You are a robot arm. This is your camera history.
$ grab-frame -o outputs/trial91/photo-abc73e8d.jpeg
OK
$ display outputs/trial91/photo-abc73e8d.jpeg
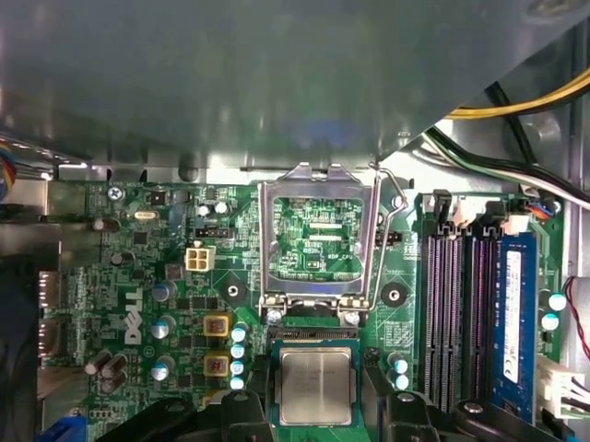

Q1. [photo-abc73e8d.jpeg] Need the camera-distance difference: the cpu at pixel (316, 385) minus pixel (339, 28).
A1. Around 4.0 in.

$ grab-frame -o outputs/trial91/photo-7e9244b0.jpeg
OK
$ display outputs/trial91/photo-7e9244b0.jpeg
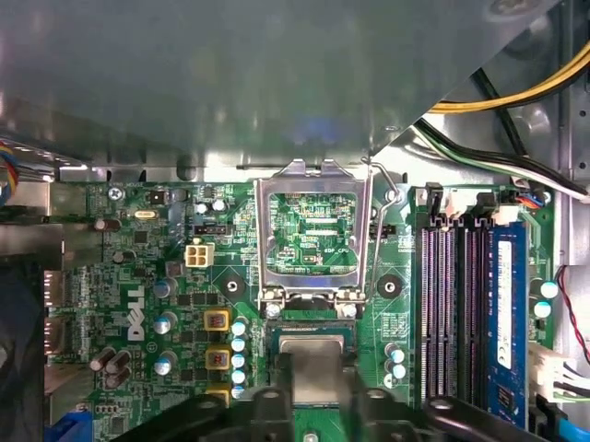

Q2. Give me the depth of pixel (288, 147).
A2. Around 5.4 in.

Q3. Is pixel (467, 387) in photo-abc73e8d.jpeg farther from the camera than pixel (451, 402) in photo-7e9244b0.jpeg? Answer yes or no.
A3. Yes.

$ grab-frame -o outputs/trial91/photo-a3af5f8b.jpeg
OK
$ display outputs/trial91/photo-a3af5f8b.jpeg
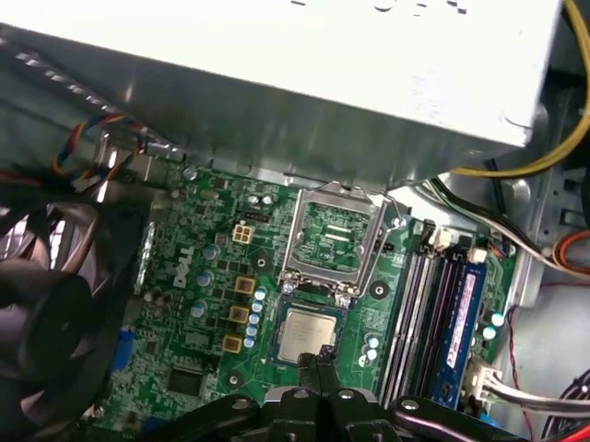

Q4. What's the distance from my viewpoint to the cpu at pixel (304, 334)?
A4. Around 8.7 in.

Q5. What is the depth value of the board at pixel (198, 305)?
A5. Around 8.6 in.

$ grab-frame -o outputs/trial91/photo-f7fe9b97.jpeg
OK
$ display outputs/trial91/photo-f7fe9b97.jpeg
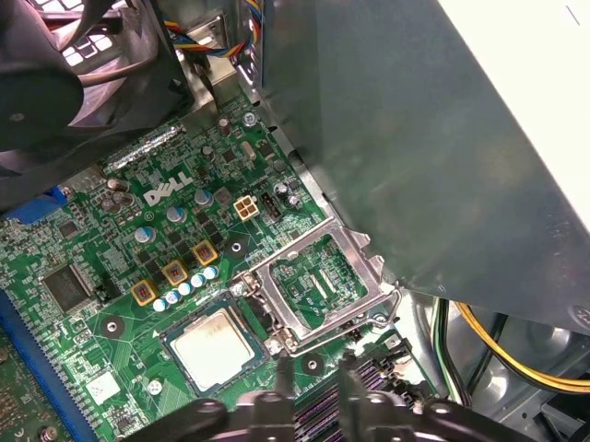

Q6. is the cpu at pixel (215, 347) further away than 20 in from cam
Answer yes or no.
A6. No.

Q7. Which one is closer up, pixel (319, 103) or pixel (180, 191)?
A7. Pixel (319, 103).

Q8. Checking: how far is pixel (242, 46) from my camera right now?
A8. Around 6.1 in.

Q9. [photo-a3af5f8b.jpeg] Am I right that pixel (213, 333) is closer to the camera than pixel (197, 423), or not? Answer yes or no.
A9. No.

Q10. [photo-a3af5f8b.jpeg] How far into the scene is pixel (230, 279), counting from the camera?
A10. Around 8.9 in.

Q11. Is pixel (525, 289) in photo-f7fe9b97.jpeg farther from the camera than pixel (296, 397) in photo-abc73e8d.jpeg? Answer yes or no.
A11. No.

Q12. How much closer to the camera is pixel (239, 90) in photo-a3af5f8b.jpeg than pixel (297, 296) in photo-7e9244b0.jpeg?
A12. 3.0 in.

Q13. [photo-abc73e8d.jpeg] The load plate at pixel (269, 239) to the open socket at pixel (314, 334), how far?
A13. Around 1.8 in.

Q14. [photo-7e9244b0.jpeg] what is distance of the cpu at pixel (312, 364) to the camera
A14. Around 6.5 in.

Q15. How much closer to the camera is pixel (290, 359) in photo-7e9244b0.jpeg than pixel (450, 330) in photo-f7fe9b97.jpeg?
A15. 2.5 in.

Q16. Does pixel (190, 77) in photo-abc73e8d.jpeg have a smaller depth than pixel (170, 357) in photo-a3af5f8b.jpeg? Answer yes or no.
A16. Yes.

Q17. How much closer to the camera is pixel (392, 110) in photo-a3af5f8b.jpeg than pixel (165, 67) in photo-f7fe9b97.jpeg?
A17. 1.4 in.

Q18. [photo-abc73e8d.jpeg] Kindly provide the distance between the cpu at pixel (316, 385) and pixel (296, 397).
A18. Around 0.4 in.

